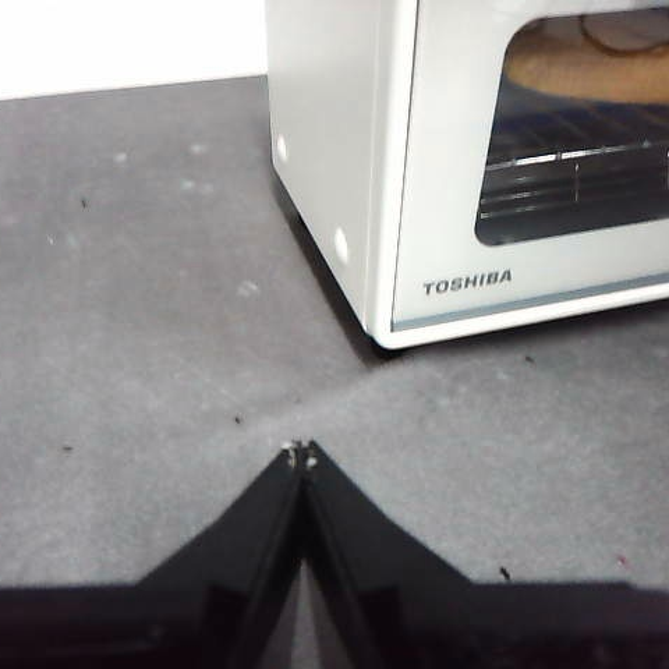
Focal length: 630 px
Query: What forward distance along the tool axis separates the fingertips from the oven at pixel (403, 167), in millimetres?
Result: 125 millimetres.
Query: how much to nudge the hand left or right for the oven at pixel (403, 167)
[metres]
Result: Right 0.035 metres.
